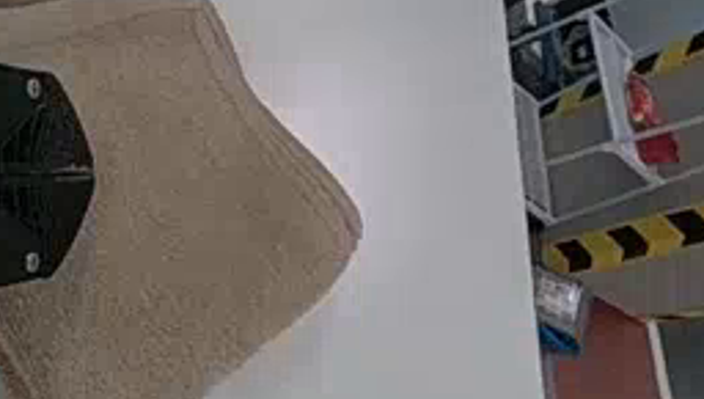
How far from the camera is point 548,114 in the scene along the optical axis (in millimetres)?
2461

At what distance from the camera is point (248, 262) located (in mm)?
288

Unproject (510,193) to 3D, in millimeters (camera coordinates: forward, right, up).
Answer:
(536, 135, 6)

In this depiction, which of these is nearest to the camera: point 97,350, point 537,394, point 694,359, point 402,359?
point 97,350

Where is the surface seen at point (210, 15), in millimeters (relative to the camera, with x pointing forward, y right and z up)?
(314, -77, 100)

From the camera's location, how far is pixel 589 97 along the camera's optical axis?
92.60 inches

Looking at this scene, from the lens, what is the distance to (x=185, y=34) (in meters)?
0.302

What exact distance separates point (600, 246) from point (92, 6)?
83.67 inches

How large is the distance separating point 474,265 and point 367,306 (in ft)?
0.418

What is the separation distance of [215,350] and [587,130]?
7.436 ft

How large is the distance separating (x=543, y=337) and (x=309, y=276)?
189.9cm

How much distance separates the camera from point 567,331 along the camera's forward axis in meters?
2.010

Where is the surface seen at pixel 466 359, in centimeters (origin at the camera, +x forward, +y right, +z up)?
(42.2, 7.6, -10.8)

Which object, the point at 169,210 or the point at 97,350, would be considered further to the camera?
the point at 169,210

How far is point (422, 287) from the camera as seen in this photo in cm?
41.2

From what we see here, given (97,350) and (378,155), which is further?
(378,155)

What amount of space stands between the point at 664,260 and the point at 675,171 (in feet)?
1.061

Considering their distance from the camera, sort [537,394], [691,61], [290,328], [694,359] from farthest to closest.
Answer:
[694,359], [691,61], [537,394], [290,328]

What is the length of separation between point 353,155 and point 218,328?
0.559ft

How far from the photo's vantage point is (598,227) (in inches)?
84.40

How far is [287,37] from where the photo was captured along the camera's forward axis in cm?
39.0

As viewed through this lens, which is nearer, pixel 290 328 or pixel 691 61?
pixel 290 328

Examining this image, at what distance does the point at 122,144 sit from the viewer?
264 millimetres
